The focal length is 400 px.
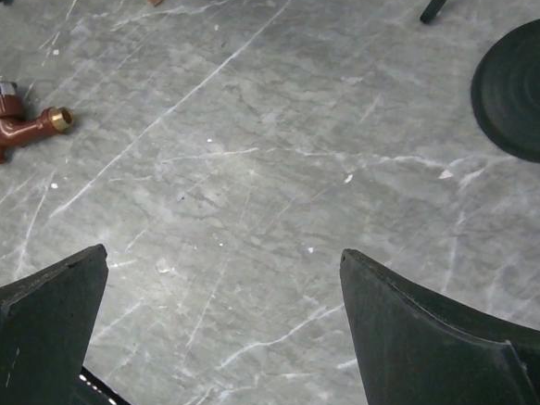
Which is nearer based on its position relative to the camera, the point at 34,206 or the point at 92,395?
the point at 92,395

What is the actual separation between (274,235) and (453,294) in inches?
5.82

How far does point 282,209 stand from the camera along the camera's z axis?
35.3cm

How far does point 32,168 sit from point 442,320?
431mm

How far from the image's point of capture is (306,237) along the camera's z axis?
0.347 meters

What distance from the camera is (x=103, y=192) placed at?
38.5 centimetres

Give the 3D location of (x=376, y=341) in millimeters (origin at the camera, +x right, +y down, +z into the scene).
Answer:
(29, 38, 112)

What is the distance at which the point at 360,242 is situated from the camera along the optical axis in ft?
1.113

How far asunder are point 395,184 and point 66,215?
1.031 ft

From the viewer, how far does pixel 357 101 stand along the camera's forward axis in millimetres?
349

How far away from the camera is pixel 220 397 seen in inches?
13.72

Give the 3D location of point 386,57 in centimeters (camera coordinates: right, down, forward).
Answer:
(9.7, -12.1, 34.8)

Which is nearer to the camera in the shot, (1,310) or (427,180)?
(1,310)

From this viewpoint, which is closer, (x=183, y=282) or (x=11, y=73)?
(x=183, y=282)

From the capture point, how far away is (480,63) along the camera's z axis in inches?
13.01

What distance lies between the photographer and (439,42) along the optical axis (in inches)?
13.44

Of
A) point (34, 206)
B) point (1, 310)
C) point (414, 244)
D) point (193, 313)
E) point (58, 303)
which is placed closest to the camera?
point (1, 310)

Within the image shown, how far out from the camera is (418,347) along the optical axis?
0.286 ft

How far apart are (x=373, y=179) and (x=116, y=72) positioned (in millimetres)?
269

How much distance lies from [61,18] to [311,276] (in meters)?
0.370

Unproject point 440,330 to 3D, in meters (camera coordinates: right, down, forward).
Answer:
(0.032, 0.024, 0.078)

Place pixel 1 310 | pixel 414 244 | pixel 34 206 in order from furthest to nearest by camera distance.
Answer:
pixel 34 206, pixel 414 244, pixel 1 310

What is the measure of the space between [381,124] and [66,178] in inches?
12.08
